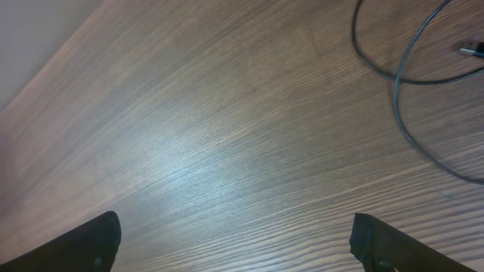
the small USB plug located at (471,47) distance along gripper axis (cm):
19.7
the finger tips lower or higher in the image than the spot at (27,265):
higher
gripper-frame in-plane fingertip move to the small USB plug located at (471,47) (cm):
23.9 right and 4.9 up
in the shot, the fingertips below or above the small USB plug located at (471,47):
below
